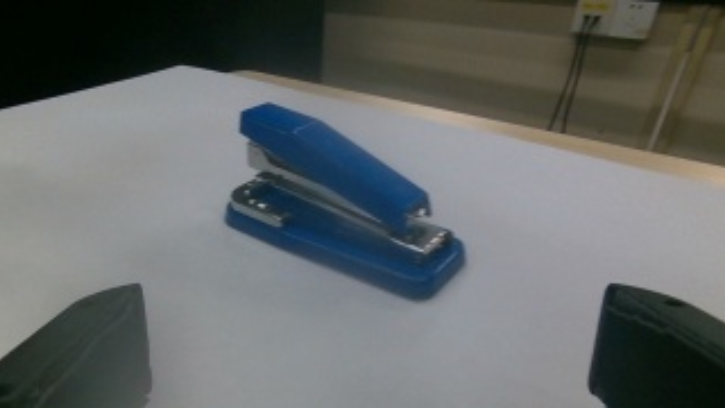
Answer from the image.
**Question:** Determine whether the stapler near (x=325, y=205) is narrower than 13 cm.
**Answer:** yes

